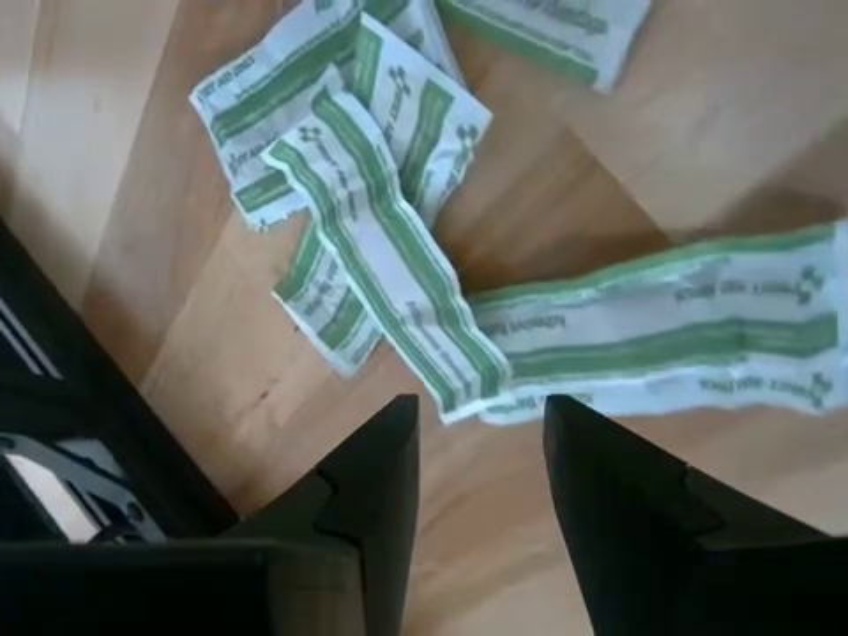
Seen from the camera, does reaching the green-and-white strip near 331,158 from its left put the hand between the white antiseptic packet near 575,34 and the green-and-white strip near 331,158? no
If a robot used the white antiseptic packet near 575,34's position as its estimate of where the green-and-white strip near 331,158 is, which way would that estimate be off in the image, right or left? right
